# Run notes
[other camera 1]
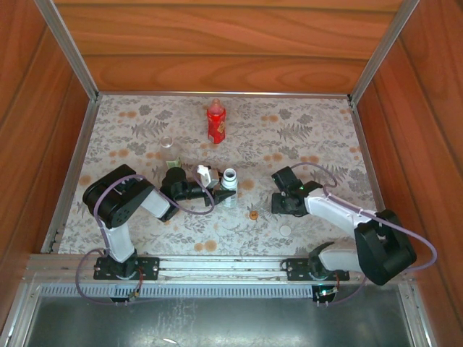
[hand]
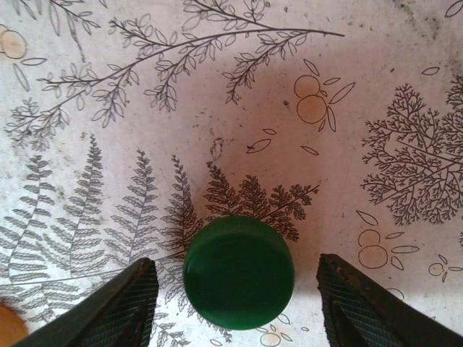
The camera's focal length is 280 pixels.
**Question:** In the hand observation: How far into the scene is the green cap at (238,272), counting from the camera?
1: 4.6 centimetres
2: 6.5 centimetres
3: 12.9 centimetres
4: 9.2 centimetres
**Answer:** 4

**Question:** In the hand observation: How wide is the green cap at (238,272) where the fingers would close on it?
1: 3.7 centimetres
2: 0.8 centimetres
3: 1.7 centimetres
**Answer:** 1

